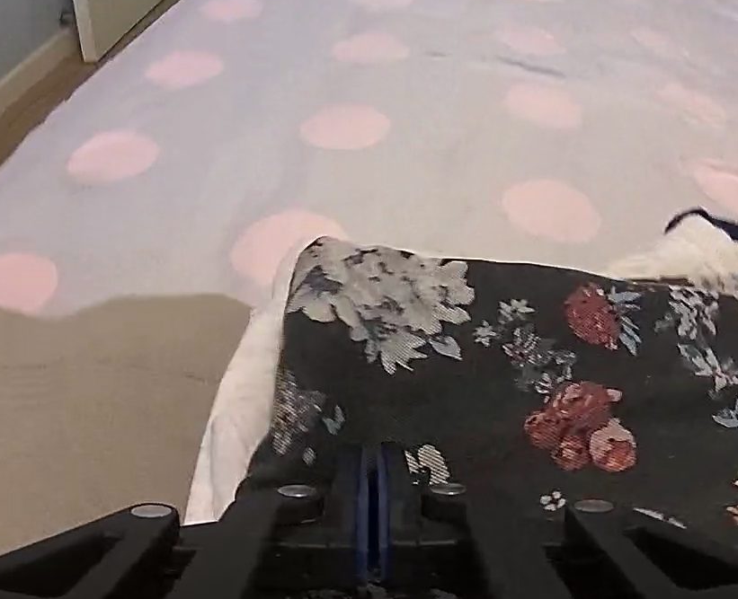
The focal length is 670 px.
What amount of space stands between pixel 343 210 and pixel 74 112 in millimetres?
244

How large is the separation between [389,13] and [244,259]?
37.5cm

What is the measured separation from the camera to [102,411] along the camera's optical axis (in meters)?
0.223

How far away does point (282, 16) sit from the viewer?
2.016ft

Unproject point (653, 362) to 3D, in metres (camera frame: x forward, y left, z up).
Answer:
(0.174, -0.078, -0.017)

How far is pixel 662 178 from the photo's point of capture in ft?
1.542

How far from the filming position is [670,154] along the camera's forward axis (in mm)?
494

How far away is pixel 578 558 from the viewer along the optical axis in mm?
84

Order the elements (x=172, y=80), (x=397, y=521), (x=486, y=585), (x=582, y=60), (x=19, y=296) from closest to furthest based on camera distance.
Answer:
(x=486, y=585) < (x=397, y=521) < (x=19, y=296) < (x=172, y=80) < (x=582, y=60)

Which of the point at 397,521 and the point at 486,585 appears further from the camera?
the point at 397,521

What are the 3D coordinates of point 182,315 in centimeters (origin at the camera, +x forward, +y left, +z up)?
(26.3, 7.4, -0.6)

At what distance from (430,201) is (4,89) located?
1385 mm

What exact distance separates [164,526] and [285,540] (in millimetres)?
19

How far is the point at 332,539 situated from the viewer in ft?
0.320

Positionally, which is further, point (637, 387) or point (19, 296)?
point (19, 296)

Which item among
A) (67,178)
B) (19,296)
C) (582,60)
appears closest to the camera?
(19,296)

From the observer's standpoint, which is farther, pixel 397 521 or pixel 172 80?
pixel 172 80

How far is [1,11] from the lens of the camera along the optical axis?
1267 mm

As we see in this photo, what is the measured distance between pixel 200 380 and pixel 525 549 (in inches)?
6.96

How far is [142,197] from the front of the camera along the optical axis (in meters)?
0.413

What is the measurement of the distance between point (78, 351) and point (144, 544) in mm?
182

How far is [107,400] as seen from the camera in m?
0.226

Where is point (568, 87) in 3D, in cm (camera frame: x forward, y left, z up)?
(55.3, -17.4, 18.6)
